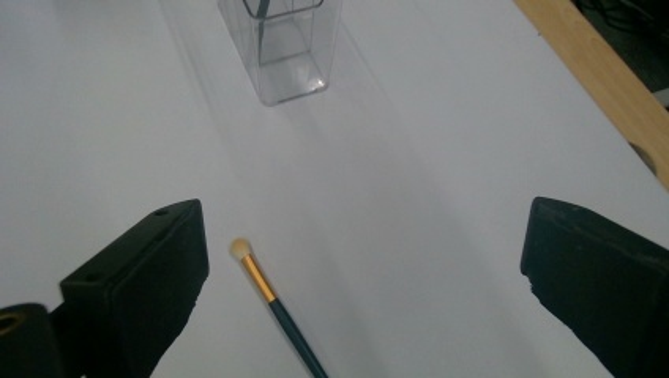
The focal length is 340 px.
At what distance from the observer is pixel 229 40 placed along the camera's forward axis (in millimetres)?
299

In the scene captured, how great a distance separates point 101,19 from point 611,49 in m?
0.514

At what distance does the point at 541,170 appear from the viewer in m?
0.289

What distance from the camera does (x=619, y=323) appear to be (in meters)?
0.065

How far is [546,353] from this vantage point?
0.236m

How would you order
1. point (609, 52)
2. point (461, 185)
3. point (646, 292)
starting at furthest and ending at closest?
point (609, 52)
point (461, 185)
point (646, 292)

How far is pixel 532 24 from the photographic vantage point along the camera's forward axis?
1.237ft

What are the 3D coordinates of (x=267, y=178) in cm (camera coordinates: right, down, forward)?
(-4.9, -0.8, 25.6)

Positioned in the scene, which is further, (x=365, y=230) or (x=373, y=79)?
(x=373, y=79)

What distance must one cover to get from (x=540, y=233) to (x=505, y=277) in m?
0.192

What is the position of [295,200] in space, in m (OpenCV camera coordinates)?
(-0.027, 0.008, 0.253)

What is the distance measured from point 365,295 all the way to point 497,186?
14.2cm

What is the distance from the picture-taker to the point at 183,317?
0.080 metres

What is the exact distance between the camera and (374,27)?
12.76 inches

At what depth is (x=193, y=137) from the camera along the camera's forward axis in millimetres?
261

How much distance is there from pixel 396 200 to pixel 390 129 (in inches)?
2.45

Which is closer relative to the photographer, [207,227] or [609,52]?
[207,227]

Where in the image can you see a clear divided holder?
[284,48]
